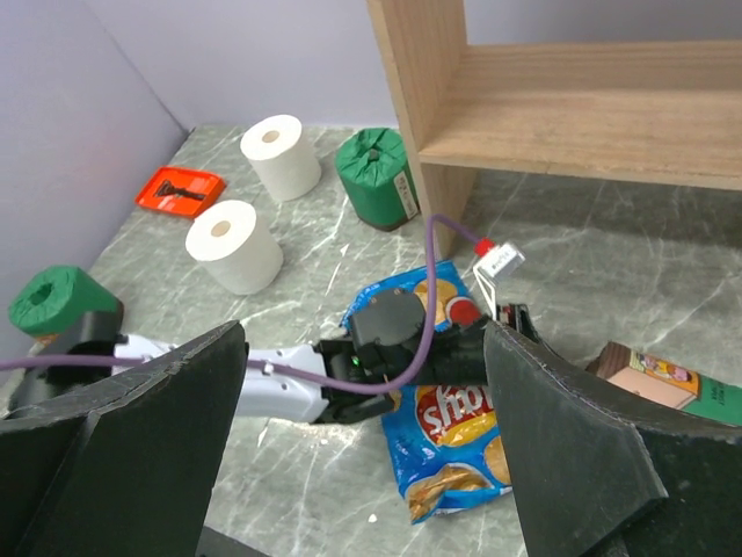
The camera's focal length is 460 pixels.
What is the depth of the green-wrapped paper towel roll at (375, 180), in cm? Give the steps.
Actual size ~ 15.3 cm
Endpoints: (363, 130), (388, 229)
Size in pixels = sqrt((388 - 363)**2 + (229 - 130)**2) = 102 px
Depth = focal length * actual size / size in pixels = 460 * 15.3 / 102 = 69.0 cm
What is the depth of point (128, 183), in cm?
95.3
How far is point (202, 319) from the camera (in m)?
0.72
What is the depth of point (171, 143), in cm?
103.9
